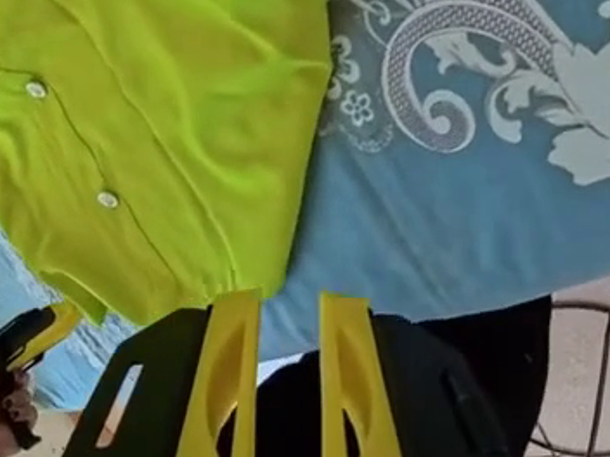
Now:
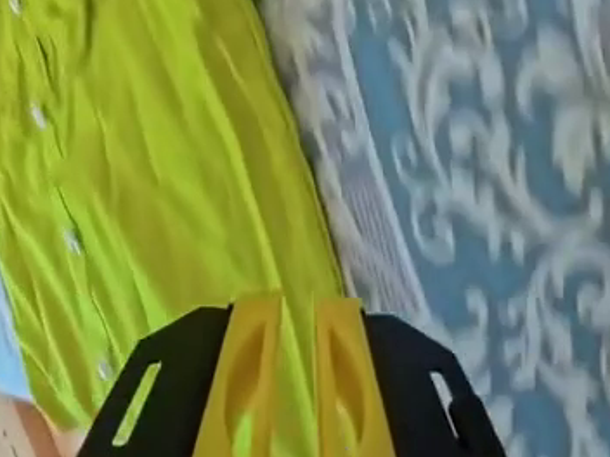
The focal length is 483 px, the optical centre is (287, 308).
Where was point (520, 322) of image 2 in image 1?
out of view
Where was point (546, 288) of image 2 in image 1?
out of view
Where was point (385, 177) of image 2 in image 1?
out of view
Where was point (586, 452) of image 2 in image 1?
out of view
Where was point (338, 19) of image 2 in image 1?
out of view
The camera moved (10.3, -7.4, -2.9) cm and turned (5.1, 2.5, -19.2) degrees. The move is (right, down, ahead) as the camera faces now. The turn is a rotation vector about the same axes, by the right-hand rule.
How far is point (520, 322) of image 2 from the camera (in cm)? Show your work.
Same point in image 1: out of view, so can't triangulate
Depth by eye ~ 22.5 cm
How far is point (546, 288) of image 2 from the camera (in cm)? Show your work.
Same point in image 1: out of view, so can't triangulate
Depth by eye ~ 21.1 cm
